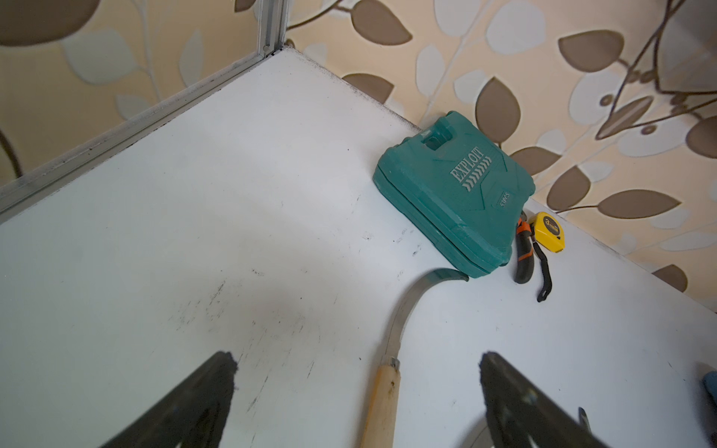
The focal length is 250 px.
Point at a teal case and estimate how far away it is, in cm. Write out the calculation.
Location: (461, 190)
Opposite edges: (410, 138), (512, 240)
Span in pixels = √((512 - 410)² + (240 - 138)²) = 144 px
Real span ≈ 17.9 cm
Distance from the camera = focal length × real span / span in pixels = 250 × 17.9 / 144 = 31.1 cm
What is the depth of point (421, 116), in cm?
50.2
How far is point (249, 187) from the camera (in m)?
0.273
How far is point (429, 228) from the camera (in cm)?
31.8
